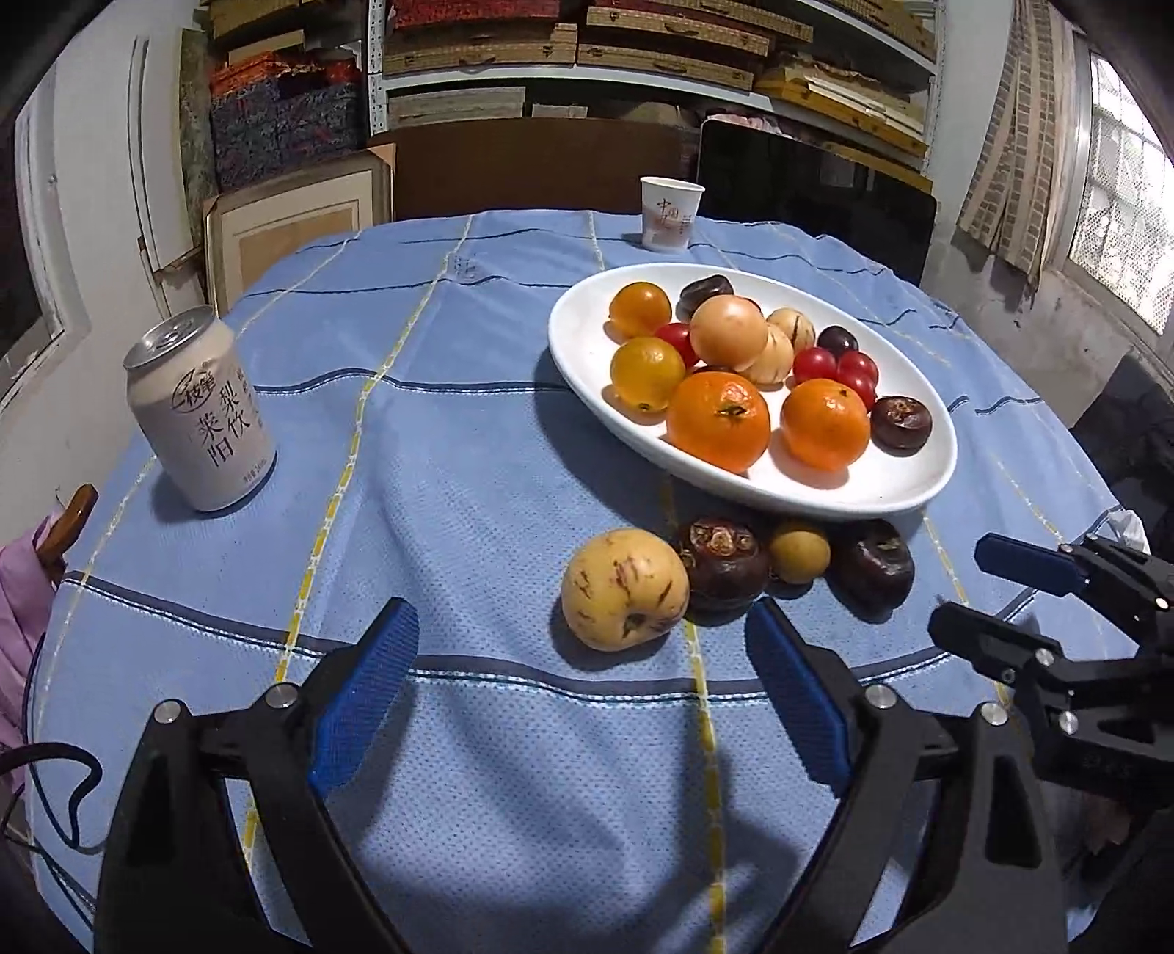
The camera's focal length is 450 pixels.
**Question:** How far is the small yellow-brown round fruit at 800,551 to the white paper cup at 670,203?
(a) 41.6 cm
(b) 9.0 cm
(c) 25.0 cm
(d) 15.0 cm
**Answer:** a

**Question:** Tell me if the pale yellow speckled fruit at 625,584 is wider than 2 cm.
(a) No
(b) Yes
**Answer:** b

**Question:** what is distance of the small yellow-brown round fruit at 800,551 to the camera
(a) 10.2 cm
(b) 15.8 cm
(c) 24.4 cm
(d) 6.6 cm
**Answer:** b

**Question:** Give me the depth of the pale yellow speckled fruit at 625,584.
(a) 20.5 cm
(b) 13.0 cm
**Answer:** b

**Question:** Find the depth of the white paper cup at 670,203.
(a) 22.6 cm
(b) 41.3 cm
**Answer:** b

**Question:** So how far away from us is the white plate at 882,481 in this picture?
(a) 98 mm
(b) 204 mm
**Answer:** b

